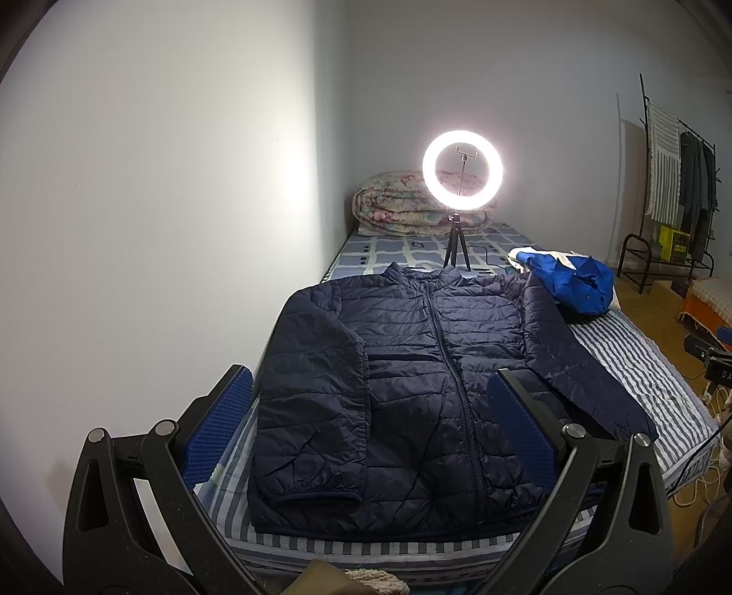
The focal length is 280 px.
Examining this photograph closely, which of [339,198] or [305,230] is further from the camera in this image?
[339,198]

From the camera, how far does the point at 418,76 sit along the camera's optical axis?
1.27m

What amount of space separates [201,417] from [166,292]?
0.27 m

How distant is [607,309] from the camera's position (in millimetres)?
615

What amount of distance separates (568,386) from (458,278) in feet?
1.56

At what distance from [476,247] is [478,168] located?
0.48 m

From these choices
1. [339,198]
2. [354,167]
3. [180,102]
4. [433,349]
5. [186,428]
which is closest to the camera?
[186,428]

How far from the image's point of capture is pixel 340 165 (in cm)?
121.9

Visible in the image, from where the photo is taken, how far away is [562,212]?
155.4 cm

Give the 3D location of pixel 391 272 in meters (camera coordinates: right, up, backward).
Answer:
(0.072, 0.062, -0.843)

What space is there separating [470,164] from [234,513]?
3.449 ft

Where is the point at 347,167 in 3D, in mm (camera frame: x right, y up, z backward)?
(-105, 663, -1392)

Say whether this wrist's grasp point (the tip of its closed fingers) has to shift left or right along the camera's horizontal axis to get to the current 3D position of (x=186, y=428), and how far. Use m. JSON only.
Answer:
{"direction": "left", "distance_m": 0.055}

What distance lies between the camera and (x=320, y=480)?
283 mm

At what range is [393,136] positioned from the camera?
1.46 meters

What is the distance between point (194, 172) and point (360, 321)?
1.562 ft

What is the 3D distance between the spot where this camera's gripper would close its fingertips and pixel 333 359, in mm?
392

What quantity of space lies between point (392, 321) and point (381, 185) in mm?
879

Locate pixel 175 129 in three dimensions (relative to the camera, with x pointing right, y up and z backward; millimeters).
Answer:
(-231, 197, -240)

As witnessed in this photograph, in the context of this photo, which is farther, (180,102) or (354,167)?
(354,167)

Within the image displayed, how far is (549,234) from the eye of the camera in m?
1.64

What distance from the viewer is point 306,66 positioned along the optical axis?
0.64 meters

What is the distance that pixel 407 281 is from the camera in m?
0.81

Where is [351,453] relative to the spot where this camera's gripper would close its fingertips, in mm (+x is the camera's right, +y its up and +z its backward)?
(-21, -174, -194)

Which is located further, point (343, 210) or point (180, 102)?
point (343, 210)

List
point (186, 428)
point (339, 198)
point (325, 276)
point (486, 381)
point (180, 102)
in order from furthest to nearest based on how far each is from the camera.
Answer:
point (339, 198), point (325, 276), point (486, 381), point (180, 102), point (186, 428)

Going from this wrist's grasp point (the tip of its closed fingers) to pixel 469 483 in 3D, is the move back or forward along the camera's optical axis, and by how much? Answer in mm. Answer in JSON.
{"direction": "forward", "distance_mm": 140}
